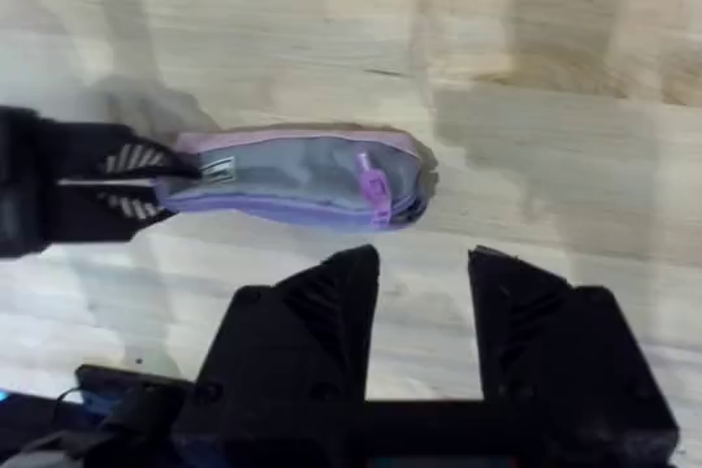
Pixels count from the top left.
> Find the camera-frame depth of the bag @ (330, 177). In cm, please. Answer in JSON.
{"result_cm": 35}
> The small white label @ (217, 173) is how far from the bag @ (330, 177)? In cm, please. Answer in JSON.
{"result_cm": 9}
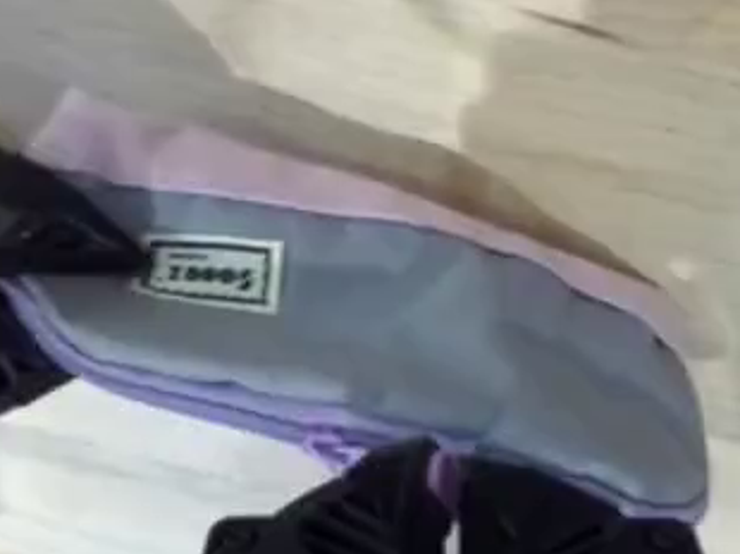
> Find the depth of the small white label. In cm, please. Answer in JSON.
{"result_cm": 25}
